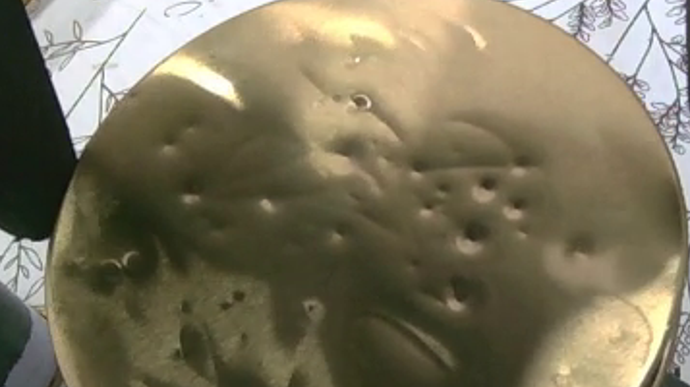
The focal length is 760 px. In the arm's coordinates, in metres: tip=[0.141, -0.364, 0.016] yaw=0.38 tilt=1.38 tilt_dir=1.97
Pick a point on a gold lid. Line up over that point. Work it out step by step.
Gold lid: pixel (368, 250)
Spot straight below the gripper: (387, 364)
Error right in the picture ≈ 0.004 m
Error up in the picture ≈ -0.009 m (as if seen from straight overhead; perspective puts the point's pixel above the landing spot)
Picture right, in the arm's axes = (cos(yaw), sin(yaw)) = (cos(0.38), sin(0.38)) = (0.929, 0.371)
Picture up, in the arm's axes = (-sin(yaw), cos(yaw)) = (-0.371, 0.929)
Move = error right · picture right + error up · picture up = 0.004 · (0.929, 0.371) + (-0.009) · (-0.371, 0.929) = (0.007, -0.007) m
Target = tip + move = (0.141, -0.364) + (0.007, -0.007) = (0.148, -0.371) m
Distance to move = √(0.007² + (-0.007)²) = 0.010 m
Lined up to begin with (within 0.02 m)? 0.010 < 0.02, so yes
